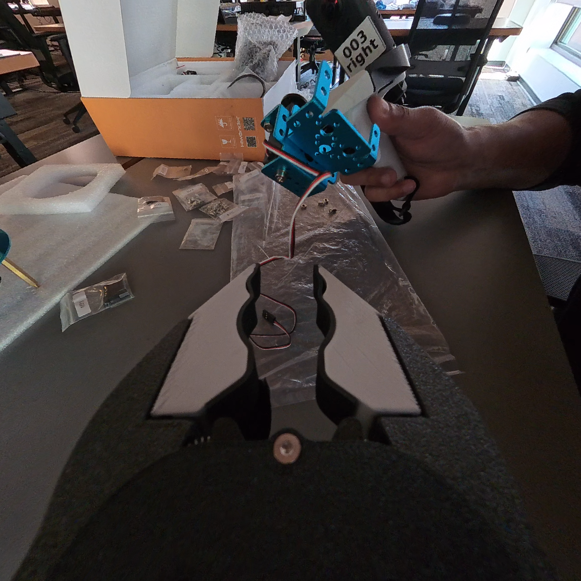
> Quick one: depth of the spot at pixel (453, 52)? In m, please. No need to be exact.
1.61 metres
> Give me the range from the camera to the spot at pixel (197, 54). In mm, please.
570 millimetres
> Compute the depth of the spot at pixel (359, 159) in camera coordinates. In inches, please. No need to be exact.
6 inches
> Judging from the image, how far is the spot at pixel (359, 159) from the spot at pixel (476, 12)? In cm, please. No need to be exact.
225 centimetres
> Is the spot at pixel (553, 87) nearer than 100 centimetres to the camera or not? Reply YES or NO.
NO
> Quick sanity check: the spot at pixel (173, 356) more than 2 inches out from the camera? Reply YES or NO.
YES
